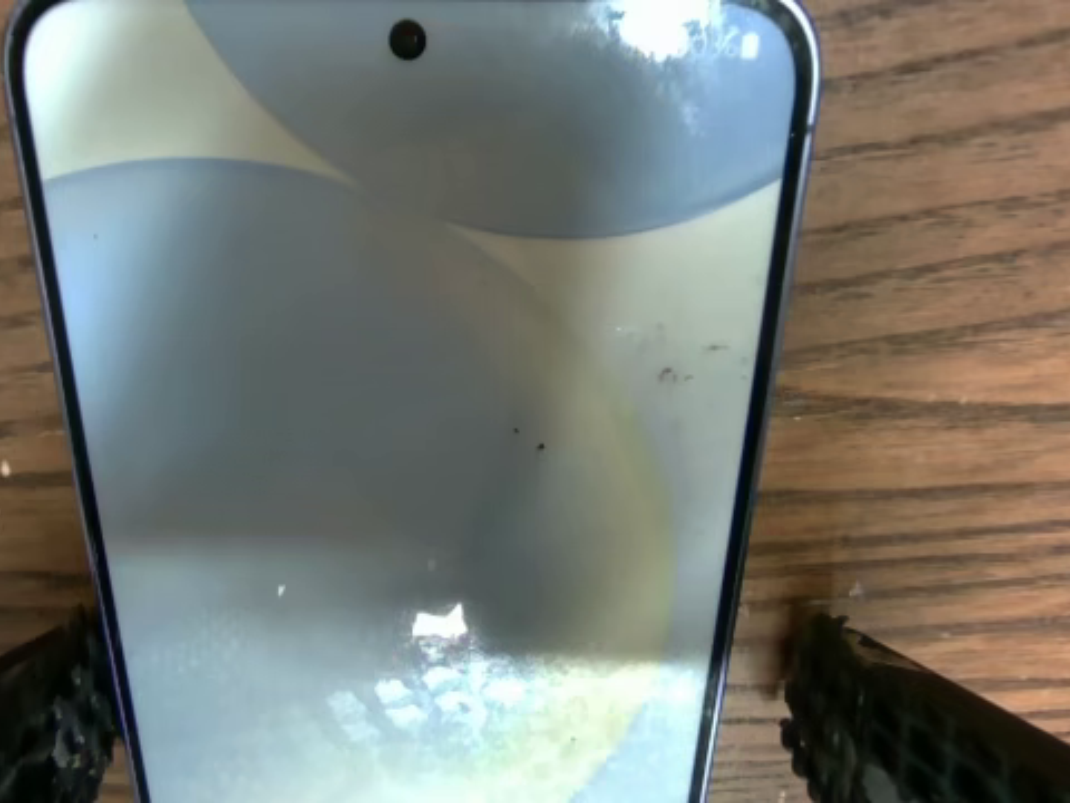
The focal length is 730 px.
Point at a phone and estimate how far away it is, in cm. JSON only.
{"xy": [415, 219], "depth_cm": 7.4}
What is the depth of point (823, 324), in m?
0.083
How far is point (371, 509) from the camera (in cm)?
8.4
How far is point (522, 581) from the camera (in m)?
0.087
